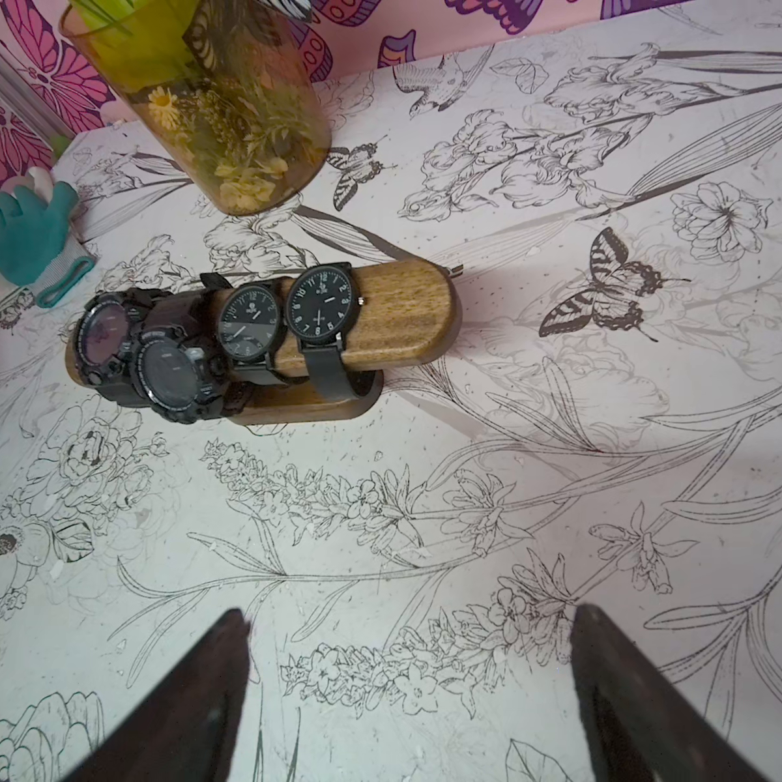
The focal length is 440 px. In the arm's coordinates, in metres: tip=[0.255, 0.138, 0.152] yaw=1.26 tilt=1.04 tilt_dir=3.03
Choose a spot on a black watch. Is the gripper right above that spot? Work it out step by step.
Black watch: pixel (322, 302)
Where the gripper would land: (505, 656)
Offset right in the picture ≈ -0.065 m
Offset up in the picture ≈ 0.145 m
Picture right, in the arm's axes = (cos(yaw), sin(yaw)) = (cos(1.26), sin(1.26)) = (0.306, 0.952)
Picture up, in the arm's axes = (-sin(yaw), cos(yaw)) = (-0.952, 0.306)
Move = offset right × picture right + offset up × picture up = -0.065 × (0.306, 0.952) + 0.145 × (-0.952, 0.306) = (-0.158, -0.018) m
Goal = tip + move = (0.255, 0.138) + (-0.158, -0.018) = (0.097, 0.120) m
Distance to move = √((-0.158)² + (-0.018)²) = 0.159 m
Lined up (within 0.02 m)? 0.159 ≥ 0.02, so no
